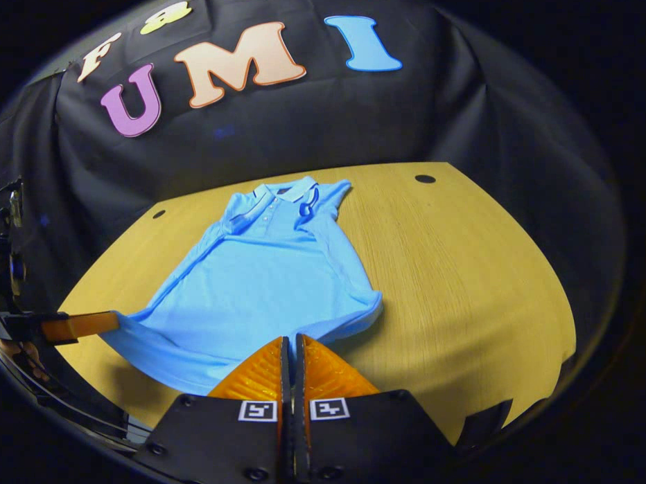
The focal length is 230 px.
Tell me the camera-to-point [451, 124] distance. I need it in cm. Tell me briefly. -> Close to 53.5 centimeters.
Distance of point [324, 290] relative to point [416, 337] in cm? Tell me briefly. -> Just about 13.7 centimeters.
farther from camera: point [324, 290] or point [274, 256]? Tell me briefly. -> It's point [274, 256].
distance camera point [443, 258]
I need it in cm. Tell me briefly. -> It's about 29.7 centimeters away.
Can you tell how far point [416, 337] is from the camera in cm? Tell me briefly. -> Roughly 20.8 centimeters.
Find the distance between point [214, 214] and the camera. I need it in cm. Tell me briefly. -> I'd say 50.0 centimeters.
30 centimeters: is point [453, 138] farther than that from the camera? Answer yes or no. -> Yes.
